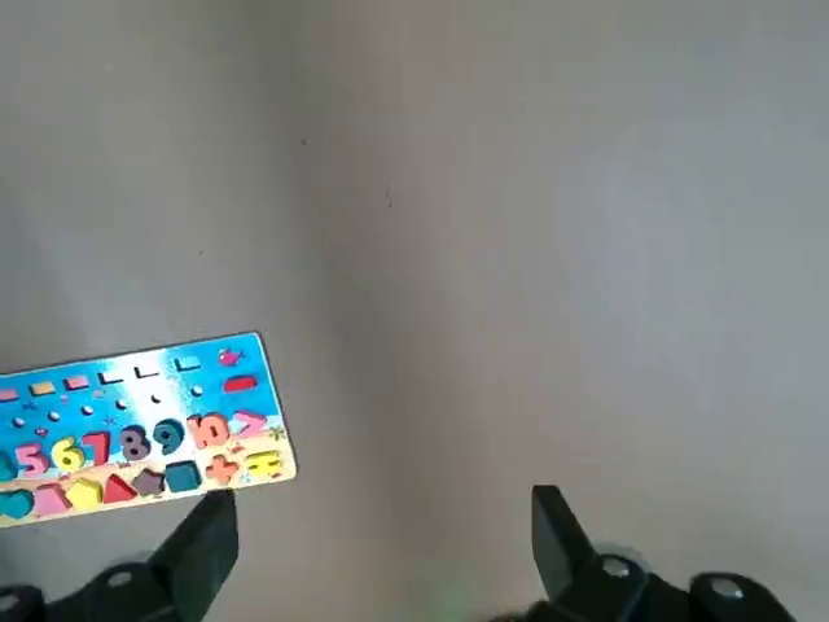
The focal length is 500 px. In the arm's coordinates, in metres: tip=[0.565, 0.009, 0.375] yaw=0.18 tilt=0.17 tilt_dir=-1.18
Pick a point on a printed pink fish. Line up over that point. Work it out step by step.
Printed pink fish: at (228, 357)
Spot straight below the gripper: (395, 267)
Offset right in the image ≈ -0.178 m
Offset up in the image ≈ -0.093 m
Image right, in the arm's axes = (cos(yaw), sin(yaw)) = (cos(0.18), sin(0.18)) = (0.984, 0.179)
Image up, in the arm's axes = (-sin(yaw), cos(yaw)) = (-0.179, 0.984)
Move = offset right × image right + offset up × image up = -0.178 × (0.984, 0.179) + (-0.093) × (-0.179, 0.984) = (-0.159, -0.123) m
Goal = tip + move = (0.565, 0.009) + (-0.159, -0.123) = (0.406, -0.114) m
Length of the move = √((-0.159)² + (-0.123)²) = 0.201 m
Lined up before moving (within 0.02 m)? 0.201 ≥ 0.02, so no
